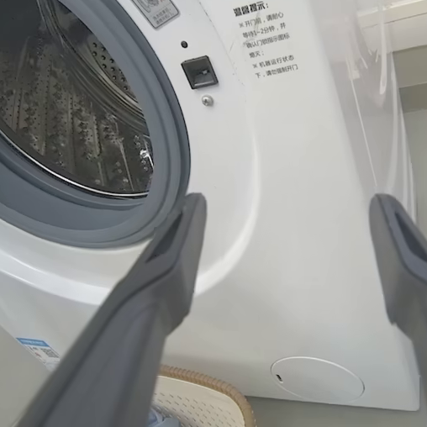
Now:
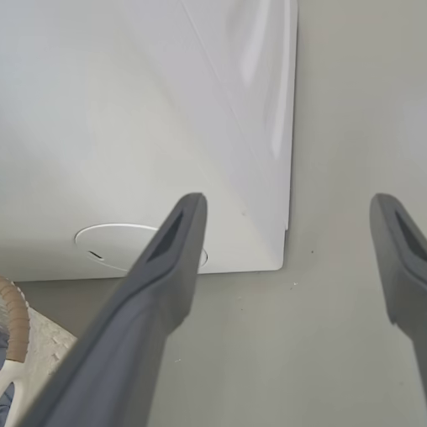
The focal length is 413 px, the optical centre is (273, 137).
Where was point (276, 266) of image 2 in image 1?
[415, 406]
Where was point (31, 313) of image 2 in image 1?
[250, 412]
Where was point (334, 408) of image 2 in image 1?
out of view
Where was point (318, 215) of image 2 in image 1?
out of view
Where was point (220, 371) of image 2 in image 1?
out of view
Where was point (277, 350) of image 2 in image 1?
out of view
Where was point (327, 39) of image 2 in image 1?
out of view
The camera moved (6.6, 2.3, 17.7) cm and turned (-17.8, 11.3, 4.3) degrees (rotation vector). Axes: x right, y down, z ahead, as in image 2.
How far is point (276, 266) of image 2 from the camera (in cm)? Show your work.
Match in image 1: (415, 406)
Lens distortion: too large to triangulate
Depth by eye ≈ 32.0 cm
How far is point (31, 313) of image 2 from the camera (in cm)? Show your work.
Match in image 1: (250, 412)
Lens distortion: too large to triangulate
Depth by eye ≈ 26.0 cm
